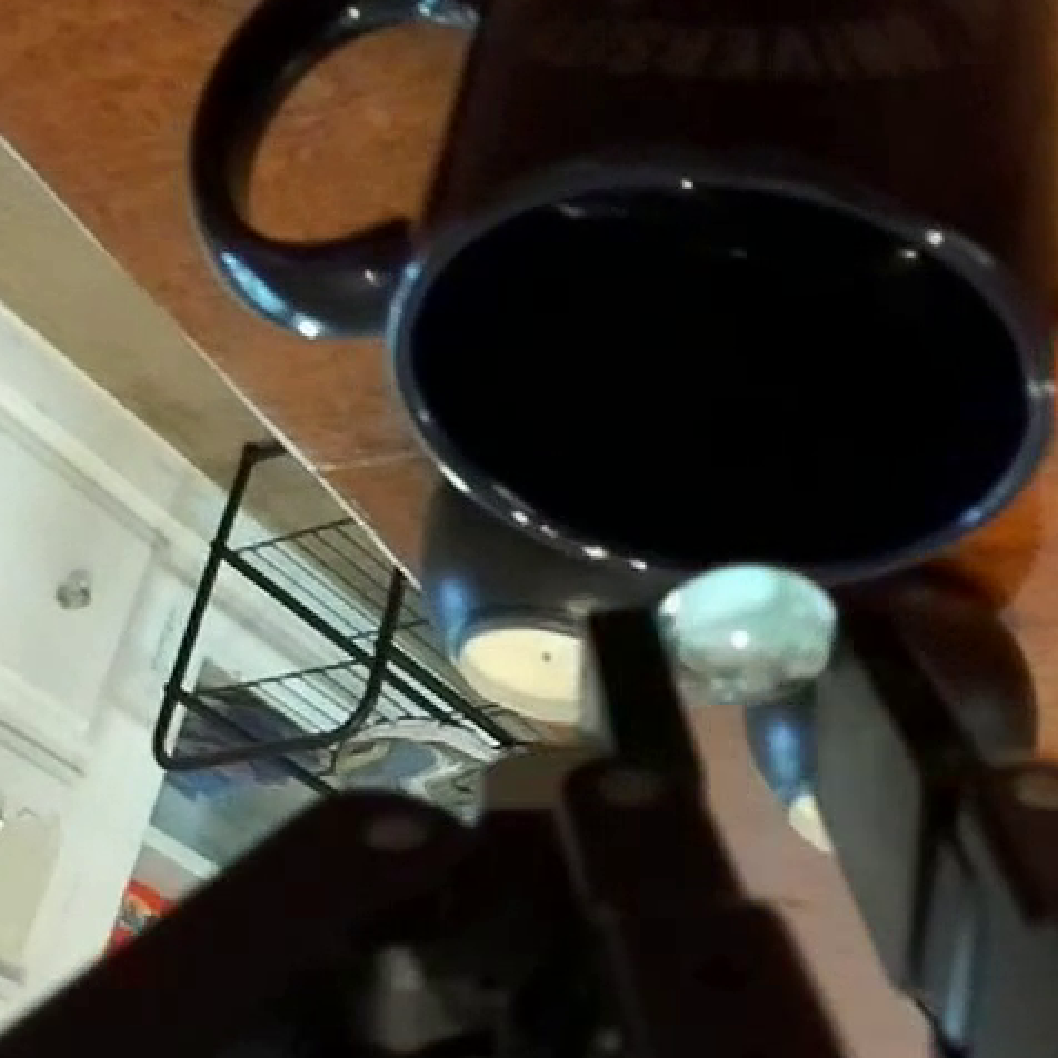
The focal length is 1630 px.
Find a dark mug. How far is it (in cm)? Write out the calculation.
Position in the image: (707, 303)
Endpoints: (192, 162), (1054, 162)
Size in pixels = 1054 - 192 = 862 px
Physical size ≈ 11.5 cm
Depth = focal length * physical size / size in pixels = 1630 * 11.5 / 862 = 21.7 cm
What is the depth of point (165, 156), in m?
0.32
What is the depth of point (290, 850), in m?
0.12
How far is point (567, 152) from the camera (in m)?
0.18
